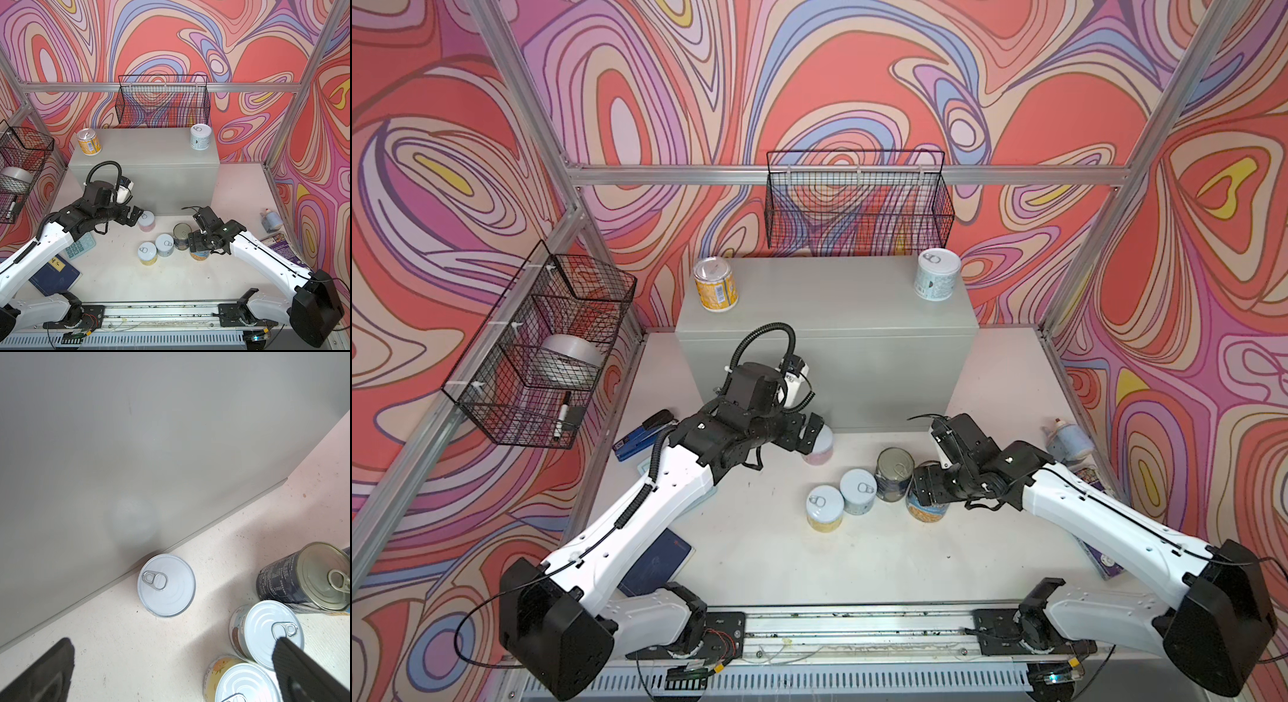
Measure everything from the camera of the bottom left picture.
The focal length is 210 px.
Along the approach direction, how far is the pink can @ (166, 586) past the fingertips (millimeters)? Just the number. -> 144
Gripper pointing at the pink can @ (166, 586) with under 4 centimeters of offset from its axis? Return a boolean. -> False
